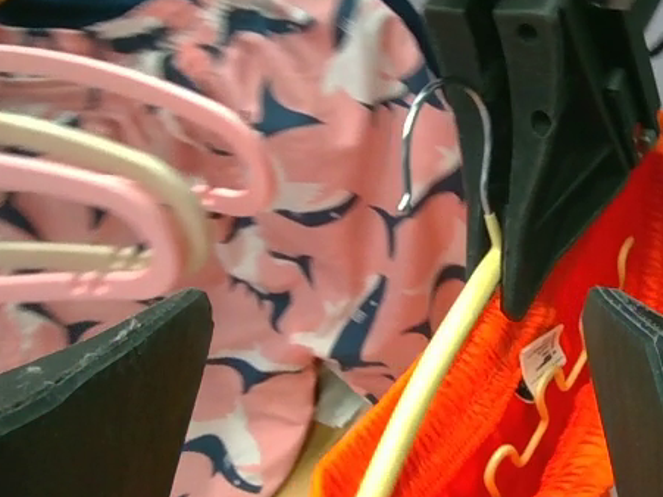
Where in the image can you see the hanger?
[428,393]

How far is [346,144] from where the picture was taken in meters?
0.49

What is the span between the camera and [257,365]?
62.3cm

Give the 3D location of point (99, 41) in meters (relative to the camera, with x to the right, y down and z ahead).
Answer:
(-0.176, -0.159, 0.514)

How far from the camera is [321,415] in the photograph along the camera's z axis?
699 millimetres

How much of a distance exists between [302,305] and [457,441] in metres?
0.33

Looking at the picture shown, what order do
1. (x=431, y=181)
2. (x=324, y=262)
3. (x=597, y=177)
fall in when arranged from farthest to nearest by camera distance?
(x=324, y=262) → (x=431, y=181) → (x=597, y=177)

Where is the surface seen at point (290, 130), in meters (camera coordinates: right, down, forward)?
(-0.029, -0.089, 0.486)

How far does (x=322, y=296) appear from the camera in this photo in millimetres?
581

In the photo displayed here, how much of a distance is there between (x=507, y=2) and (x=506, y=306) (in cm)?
11.3

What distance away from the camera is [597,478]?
26.3cm

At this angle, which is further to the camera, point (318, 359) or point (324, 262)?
point (318, 359)

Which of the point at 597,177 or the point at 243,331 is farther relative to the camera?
the point at 243,331

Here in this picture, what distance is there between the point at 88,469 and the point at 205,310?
54 mm

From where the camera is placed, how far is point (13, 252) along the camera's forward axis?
40.0 cm

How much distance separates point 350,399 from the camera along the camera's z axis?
2.230 ft

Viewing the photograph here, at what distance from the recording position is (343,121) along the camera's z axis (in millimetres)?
489
